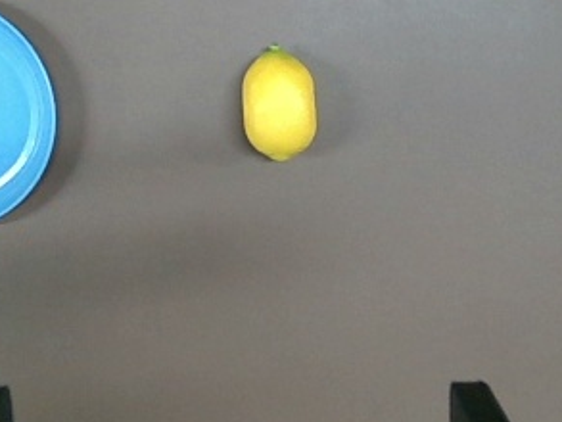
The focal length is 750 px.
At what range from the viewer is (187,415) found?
69.5 centimetres

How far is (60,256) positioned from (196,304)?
127mm

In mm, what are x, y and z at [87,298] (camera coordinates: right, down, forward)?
(-172, 76, 671)

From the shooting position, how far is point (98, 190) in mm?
648

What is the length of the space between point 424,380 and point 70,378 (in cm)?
31.8

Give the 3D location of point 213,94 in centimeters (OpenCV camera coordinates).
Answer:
(-5.7, -9.9, 62.7)

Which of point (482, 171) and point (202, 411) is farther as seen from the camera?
point (202, 411)

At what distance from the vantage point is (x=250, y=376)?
684 millimetres

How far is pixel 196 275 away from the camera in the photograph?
0.664m

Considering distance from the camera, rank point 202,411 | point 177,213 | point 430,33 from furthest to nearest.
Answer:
point 202,411
point 177,213
point 430,33

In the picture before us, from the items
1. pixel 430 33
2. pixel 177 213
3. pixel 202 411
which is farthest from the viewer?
pixel 202 411

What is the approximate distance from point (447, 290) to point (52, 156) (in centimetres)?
36.3

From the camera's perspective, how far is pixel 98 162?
2.107 feet

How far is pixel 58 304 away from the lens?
672mm

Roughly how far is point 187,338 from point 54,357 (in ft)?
0.398

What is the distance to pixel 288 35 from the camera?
2.013 ft

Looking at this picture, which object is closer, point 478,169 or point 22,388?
point 478,169

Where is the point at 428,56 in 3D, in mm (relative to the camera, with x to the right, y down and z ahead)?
(124, -130, 615)

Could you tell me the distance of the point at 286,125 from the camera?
0.575 meters

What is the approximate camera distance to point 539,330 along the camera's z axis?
66.9cm

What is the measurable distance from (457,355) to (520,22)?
11.67 inches

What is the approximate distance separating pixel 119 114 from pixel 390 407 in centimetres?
35.4
